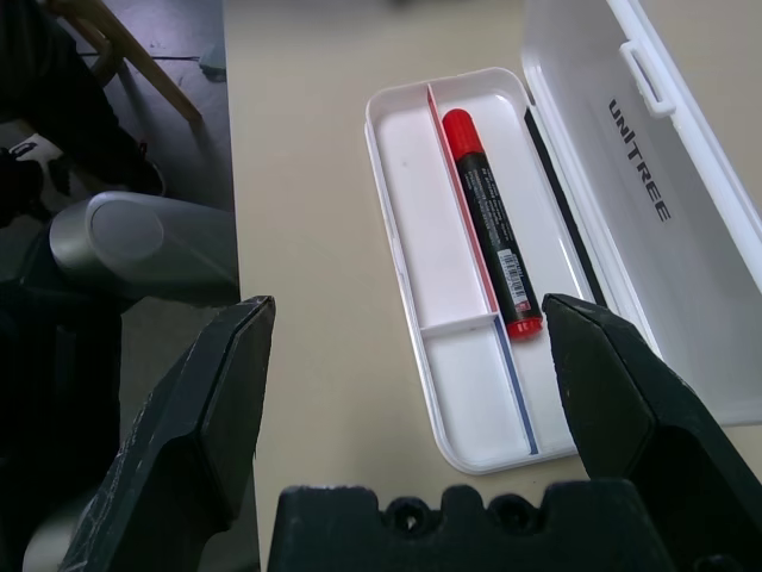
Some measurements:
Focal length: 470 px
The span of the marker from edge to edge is 1.6 centimeters.
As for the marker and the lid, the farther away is the marker.
